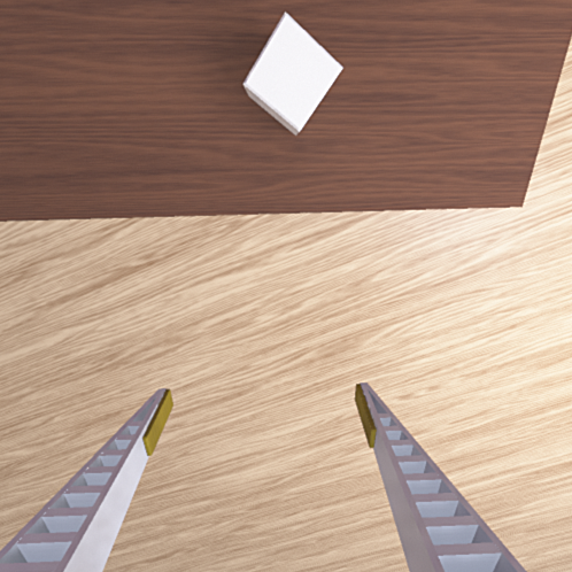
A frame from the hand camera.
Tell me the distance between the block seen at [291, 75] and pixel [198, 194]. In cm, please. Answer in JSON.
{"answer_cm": 10.9}

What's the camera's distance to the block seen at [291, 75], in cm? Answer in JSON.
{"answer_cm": 16.2}

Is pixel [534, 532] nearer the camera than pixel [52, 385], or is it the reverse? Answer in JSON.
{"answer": "pixel [52, 385]"}

